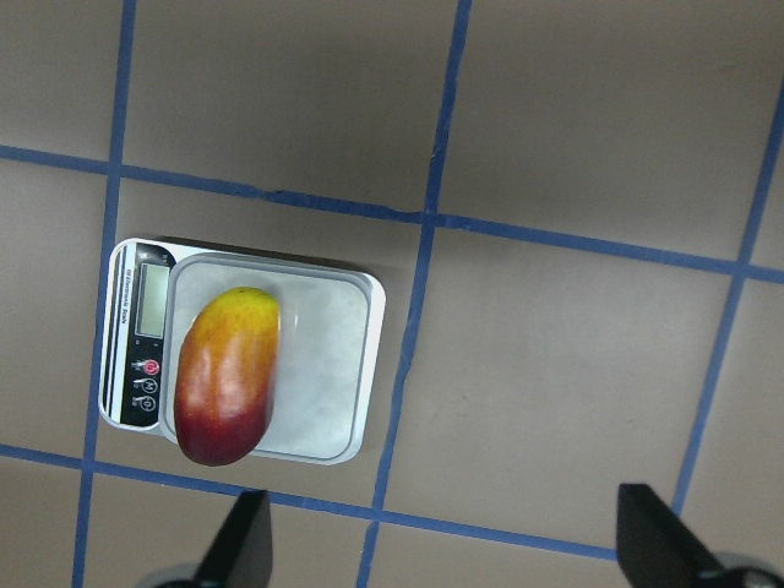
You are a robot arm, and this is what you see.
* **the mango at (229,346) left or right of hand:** left
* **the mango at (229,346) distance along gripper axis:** 20 centimeters
